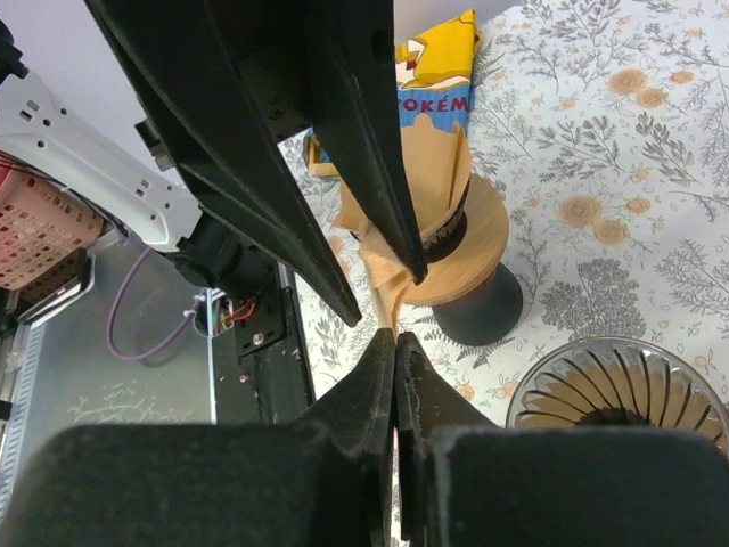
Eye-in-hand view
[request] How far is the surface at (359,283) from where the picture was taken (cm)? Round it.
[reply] 58 centimetres or so.
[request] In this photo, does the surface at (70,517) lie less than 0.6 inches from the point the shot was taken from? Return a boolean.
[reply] false
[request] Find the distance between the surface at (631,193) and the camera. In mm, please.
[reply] Its depth is about 476 millimetres.
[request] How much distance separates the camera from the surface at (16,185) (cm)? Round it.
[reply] Close to 80 centimetres.
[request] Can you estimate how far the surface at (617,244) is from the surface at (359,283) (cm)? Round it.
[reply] Somewhere around 28 centimetres.
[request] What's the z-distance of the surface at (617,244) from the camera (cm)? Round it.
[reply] The depth is 46 centimetres.
